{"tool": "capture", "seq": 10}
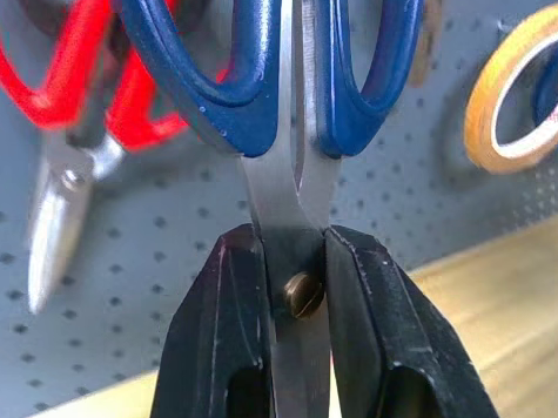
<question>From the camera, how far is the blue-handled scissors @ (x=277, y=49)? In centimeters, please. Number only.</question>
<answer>8.9</answer>
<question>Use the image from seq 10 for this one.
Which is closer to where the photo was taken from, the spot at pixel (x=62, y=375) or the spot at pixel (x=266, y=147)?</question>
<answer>spot at pixel (x=266, y=147)</answer>
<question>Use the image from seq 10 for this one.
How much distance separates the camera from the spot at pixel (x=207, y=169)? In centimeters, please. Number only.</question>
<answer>23.4</answer>
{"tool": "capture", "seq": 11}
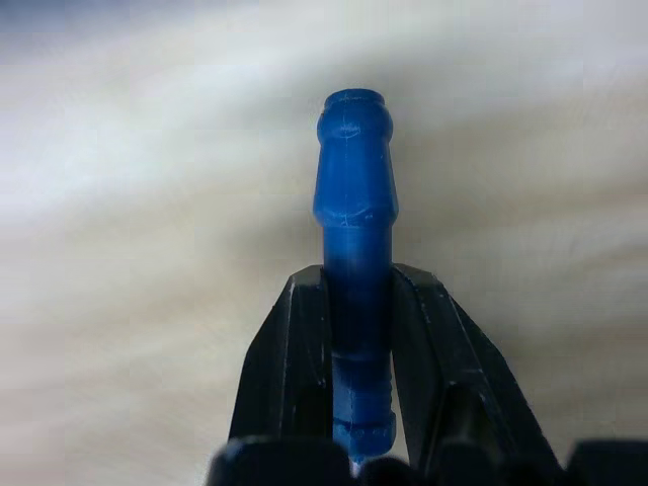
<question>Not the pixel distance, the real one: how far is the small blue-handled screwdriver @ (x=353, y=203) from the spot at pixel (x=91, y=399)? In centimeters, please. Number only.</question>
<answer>11.7</answer>
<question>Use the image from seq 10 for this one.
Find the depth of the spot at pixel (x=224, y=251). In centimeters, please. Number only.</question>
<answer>8.6</answer>
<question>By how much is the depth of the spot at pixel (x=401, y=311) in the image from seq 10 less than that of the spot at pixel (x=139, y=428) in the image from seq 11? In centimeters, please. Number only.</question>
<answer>6.0</answer>
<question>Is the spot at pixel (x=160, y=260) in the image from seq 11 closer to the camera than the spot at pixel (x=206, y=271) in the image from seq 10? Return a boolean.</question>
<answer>false</answer>
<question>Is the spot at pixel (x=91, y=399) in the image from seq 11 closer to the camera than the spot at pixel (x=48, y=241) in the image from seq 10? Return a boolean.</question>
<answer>true</answer>
